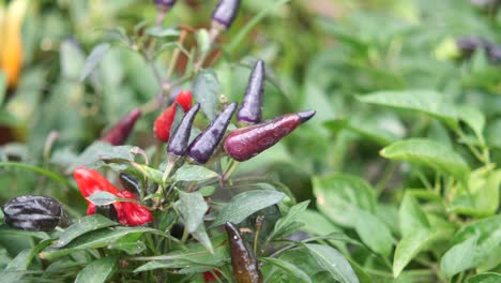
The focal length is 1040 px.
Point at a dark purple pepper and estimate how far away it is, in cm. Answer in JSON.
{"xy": [262, 135], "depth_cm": 44.4}
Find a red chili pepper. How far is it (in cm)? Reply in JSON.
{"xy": [103, 184], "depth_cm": 47.0}
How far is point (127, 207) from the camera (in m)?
0.449
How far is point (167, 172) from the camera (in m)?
0.440
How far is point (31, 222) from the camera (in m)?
0.453
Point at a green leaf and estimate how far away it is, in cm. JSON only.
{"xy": [94, 240], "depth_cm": 43.3}
